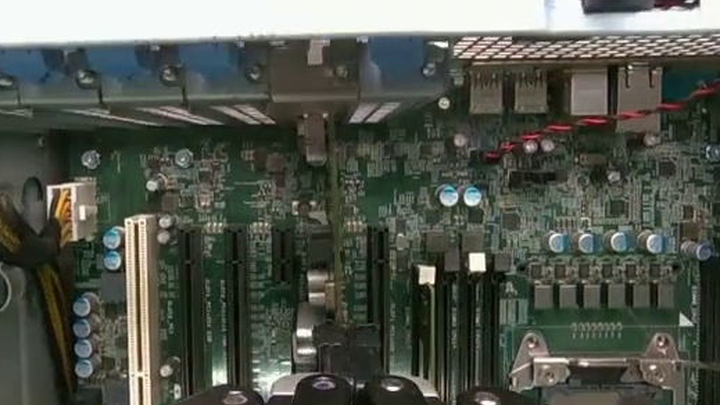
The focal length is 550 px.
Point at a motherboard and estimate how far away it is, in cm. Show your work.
Pixel: (483, 251)
Edge pixels: (75, 267), (710, 267)
Apparent size = 710 − 75 = 635 px
Actual size ≈ 27.7 cm
Depth = focal length × actual size ÷ apparent size = 550 × 27.7 ÷ 635 = 24.0 cm
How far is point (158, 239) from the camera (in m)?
0.23
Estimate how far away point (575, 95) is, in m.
0.21
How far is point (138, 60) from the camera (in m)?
0.12
